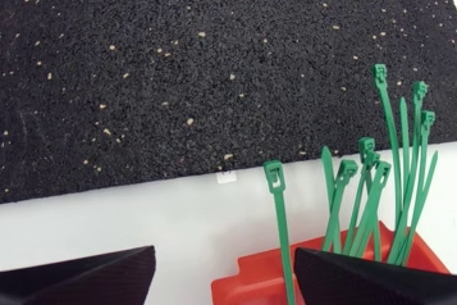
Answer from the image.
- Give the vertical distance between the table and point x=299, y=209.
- 0.000 metres.
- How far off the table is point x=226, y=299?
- 0.072 metres.
